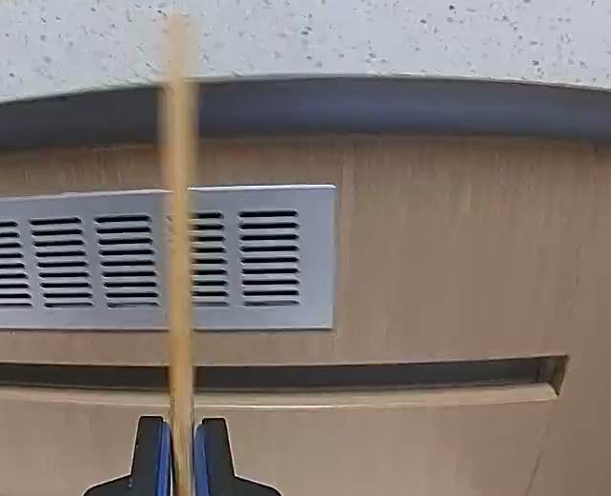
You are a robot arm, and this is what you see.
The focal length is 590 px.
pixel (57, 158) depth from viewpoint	11.0 inches.
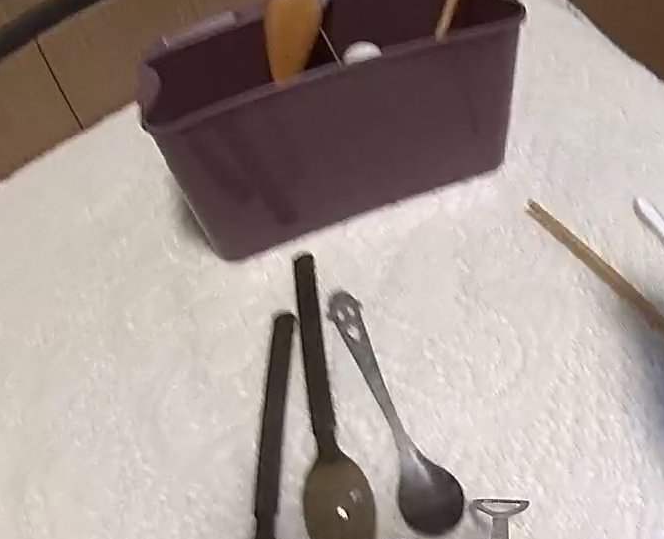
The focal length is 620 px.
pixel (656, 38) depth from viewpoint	25.7 inches.
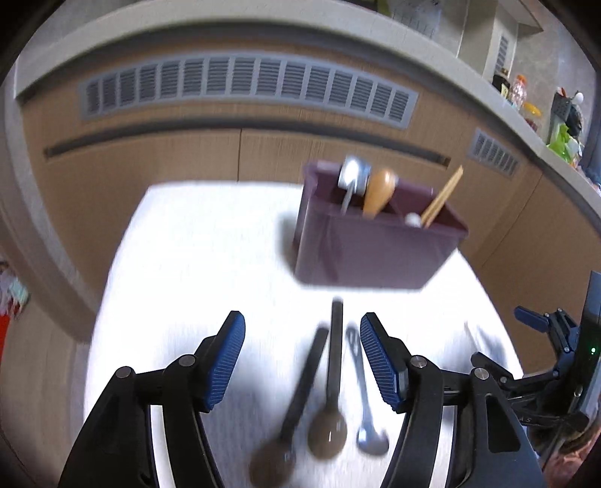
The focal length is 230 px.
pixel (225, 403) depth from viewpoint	5.9 inches.
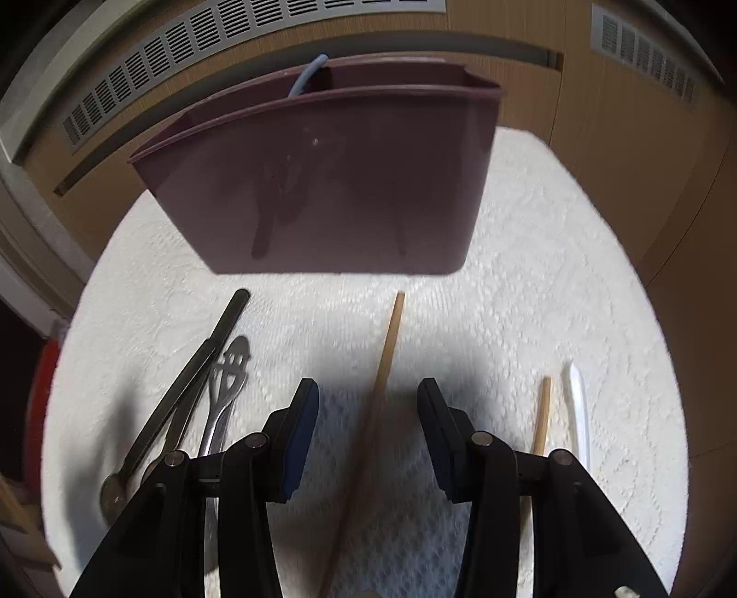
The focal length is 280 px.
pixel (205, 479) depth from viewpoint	2.5 inches.
